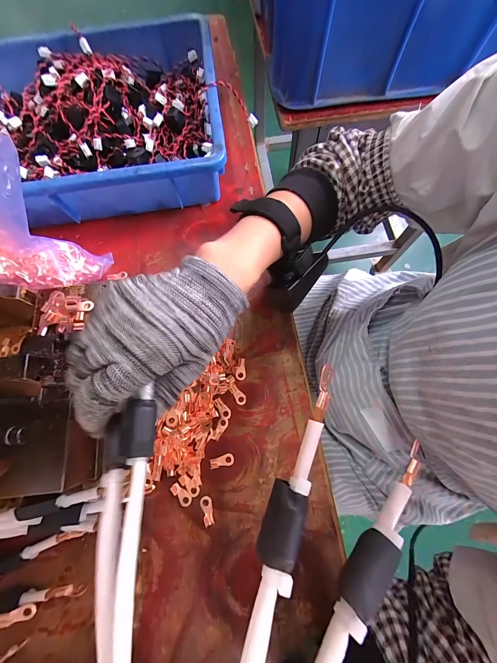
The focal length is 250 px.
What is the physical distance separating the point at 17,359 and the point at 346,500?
429 millimetres

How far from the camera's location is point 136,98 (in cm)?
34.8

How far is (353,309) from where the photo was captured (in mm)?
447

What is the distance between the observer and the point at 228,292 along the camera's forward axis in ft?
0.579

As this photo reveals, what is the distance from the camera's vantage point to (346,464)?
1.201ft

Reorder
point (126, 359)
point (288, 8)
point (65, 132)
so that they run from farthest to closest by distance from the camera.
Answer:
point (65, 132), point (288, 8), point (126, 359)

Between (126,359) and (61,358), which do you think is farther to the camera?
(61,358)

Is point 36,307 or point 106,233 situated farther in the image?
point 106,233

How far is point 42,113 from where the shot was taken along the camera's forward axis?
0.346 m

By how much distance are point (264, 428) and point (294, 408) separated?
3.9cm

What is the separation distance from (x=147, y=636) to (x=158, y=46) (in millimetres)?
734

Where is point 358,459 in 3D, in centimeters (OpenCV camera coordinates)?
(15.5, 17.9, 35.5)

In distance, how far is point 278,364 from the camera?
295mm

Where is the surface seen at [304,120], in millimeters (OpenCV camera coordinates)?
(92, -350, 419)

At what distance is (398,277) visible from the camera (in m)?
0.450

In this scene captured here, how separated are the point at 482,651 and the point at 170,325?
0.318m

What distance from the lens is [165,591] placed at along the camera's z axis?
0.241m

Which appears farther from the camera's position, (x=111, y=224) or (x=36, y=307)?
(x=111, y=224)

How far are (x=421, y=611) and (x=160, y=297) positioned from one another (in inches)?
12.56

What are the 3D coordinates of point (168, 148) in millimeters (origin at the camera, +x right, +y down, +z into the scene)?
(-110, -251, 347)

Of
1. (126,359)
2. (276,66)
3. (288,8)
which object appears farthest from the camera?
(276,66)

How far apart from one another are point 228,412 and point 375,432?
7.69 inches

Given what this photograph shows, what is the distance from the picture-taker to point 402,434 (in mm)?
308
